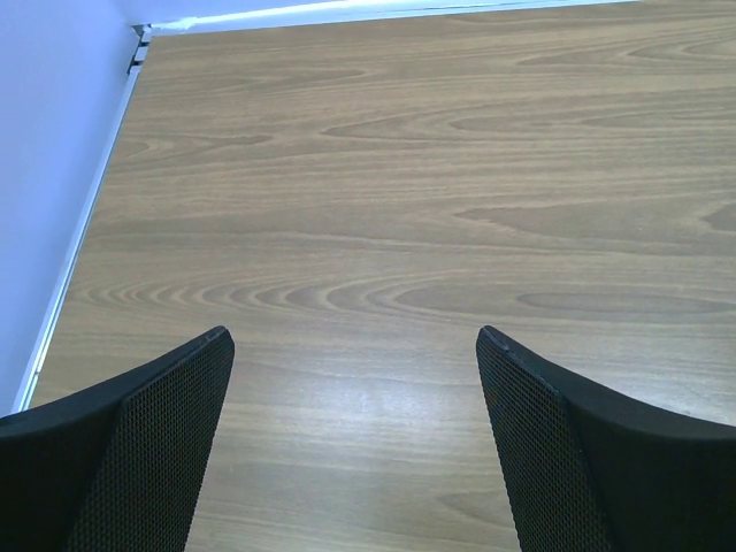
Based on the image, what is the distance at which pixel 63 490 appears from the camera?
0.069m

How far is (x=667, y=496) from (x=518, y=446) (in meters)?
0.057

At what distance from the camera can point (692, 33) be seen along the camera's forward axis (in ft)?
1.329

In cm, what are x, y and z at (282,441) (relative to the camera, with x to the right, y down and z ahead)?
(-6.7, 12.1, 34.1)

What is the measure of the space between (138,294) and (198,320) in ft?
0.224

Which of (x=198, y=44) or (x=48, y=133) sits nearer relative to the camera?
(x=48, y=133)

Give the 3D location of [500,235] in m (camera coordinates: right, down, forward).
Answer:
(0.106, -0.038, 0.369)

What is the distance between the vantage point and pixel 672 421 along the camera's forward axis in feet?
0.238

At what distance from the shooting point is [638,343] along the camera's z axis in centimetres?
32.3

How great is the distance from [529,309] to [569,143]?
15.7 centimetres

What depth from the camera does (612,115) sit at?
39.0cm

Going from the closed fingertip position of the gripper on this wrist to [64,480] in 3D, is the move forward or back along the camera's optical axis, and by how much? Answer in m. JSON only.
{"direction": "back", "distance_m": 0.080}

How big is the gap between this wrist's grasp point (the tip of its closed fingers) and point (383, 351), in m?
0.206

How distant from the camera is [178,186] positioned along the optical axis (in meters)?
0.442

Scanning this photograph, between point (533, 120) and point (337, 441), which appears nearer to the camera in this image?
point (337, 441)

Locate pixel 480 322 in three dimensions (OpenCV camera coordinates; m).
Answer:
(0.084, 0.032, 0.347)

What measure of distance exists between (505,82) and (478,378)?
0.911ft

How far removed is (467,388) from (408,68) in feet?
1.029

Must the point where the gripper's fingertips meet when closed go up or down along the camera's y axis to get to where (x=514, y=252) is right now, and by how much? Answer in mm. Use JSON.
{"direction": "up", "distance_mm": 42}

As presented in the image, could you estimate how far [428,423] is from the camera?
32.8 cm

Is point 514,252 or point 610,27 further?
point 610,27

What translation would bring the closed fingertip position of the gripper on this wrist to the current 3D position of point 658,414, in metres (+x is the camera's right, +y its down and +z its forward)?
(0.056, 0.004, -0.072)

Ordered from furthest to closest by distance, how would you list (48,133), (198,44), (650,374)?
(198,44) → (48,133) → (650,374)

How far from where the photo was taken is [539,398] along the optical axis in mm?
95

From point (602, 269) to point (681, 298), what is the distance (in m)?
0.058

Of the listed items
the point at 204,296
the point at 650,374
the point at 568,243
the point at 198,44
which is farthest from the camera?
the point at 198,44

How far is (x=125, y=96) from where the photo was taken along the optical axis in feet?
1.689
